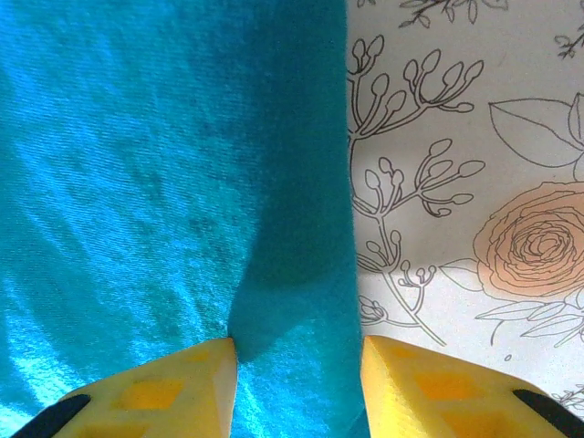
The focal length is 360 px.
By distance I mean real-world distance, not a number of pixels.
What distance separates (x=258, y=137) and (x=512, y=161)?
0.197 ft

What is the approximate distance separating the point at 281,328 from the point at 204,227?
0.04 meters

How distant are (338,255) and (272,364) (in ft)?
0.14

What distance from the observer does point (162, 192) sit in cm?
8.8

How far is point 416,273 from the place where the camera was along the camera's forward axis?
104mm

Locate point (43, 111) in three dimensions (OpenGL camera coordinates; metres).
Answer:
(-0.057, 0.024, -0.080)

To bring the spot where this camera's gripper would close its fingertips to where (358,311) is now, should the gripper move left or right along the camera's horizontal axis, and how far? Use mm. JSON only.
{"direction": "right", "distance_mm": 19}

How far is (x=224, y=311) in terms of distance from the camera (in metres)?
0.10

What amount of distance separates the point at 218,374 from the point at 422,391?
41 millimetres

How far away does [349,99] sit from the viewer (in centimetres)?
8.1

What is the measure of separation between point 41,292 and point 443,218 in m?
0.12

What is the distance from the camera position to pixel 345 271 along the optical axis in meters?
0.10

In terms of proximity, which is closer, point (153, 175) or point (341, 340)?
point (153, 175)

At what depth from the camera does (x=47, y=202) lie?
0.09 metres

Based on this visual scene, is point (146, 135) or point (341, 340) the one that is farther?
point (341, 340)

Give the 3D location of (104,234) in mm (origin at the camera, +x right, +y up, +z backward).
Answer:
(-51, -4, -96)

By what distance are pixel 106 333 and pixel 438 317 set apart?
10.7 centimetres

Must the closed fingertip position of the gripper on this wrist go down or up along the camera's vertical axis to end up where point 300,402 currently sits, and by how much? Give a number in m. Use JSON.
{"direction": "down", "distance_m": 0.027}

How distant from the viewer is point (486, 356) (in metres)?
0.12

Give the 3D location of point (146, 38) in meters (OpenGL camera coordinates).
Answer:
(-0.030, 0.037, -0.072)

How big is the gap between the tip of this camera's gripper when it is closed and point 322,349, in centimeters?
1.8

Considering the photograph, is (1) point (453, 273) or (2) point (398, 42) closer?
(2) point (398, 42)

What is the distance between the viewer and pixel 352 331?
0.11 meters

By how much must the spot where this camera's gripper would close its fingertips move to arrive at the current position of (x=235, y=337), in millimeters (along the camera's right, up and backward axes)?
(-19, 0, -14)

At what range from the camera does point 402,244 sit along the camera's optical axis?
0.325ft
